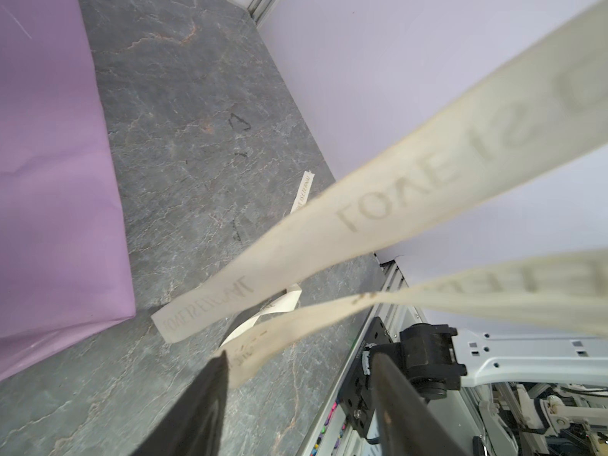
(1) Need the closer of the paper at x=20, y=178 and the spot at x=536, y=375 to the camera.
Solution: the paper at x=20, y=178
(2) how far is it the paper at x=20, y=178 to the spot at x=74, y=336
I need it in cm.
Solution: 11.7 cm
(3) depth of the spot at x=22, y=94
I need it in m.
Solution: 0.201 m
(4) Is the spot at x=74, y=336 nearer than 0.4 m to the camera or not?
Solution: yes
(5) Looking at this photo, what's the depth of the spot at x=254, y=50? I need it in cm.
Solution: 57.3 cm
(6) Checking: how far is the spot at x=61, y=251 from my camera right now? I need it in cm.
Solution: 18.7 cm
